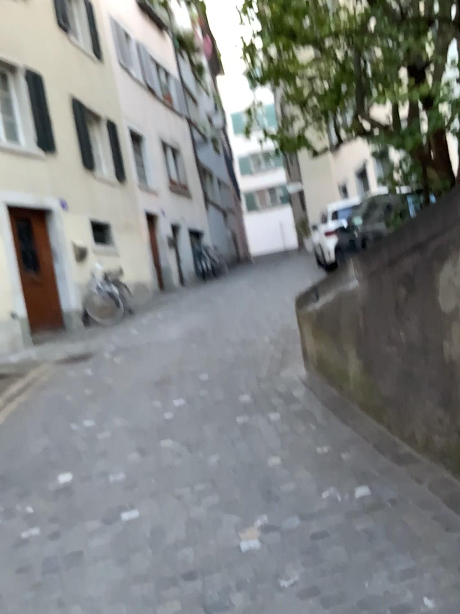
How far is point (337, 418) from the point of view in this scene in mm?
4299

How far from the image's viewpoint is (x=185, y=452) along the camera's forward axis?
14.0ft

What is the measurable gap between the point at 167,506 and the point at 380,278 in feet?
5.88

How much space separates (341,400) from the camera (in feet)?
15.0

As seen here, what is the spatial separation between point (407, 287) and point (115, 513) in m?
1.98

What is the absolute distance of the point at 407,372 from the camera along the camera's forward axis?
3612 mm

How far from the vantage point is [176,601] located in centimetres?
263

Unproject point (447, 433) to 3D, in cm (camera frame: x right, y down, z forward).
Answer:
(107, 62, 322)

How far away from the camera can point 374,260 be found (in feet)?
13.3

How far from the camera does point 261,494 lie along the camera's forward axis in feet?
11.2

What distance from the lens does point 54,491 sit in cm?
396

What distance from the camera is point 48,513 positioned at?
369cm

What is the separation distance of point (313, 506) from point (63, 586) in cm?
120

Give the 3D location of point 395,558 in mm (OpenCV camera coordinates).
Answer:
(657, 995, 2611)

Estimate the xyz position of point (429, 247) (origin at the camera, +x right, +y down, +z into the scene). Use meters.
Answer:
(0.98, -0.29, 3.21)
